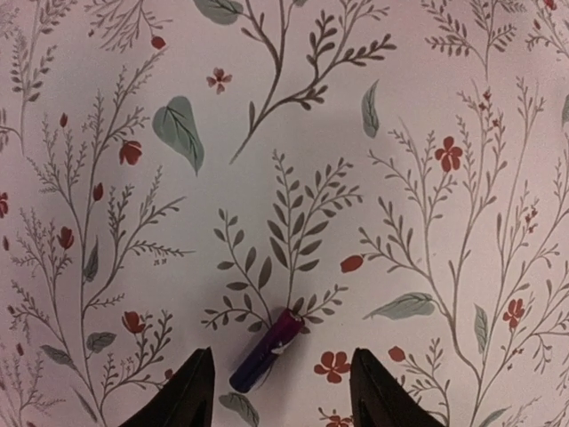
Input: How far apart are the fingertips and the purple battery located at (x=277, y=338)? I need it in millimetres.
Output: Looks like 19 millimetres.
